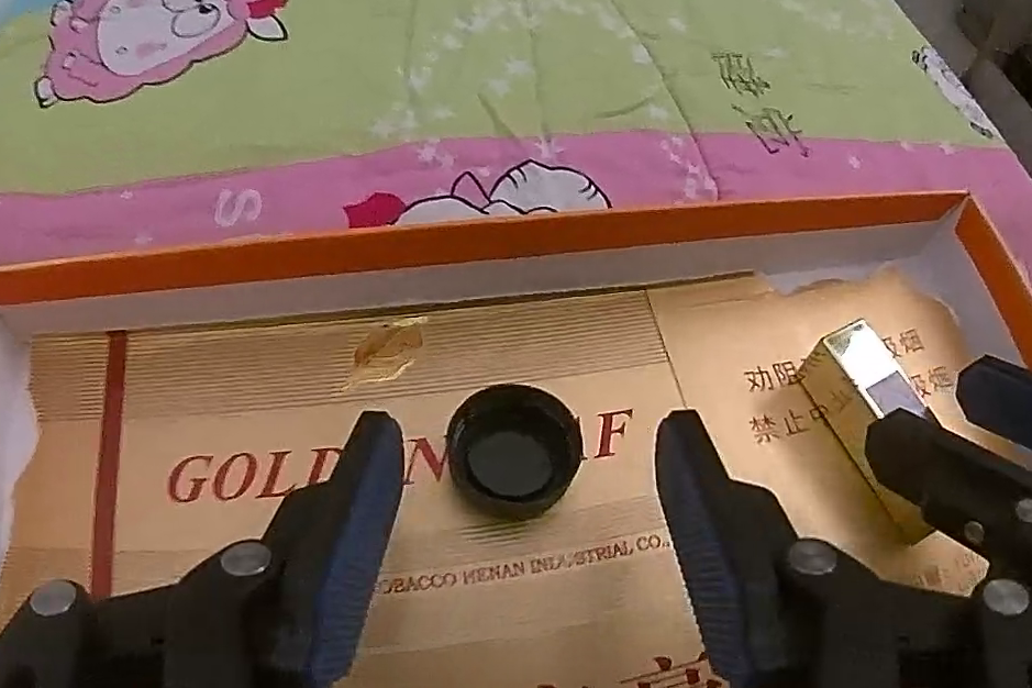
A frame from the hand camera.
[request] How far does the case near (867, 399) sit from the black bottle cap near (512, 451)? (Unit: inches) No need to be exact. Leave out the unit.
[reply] 4
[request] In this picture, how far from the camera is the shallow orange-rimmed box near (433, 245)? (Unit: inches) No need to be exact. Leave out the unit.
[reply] 6
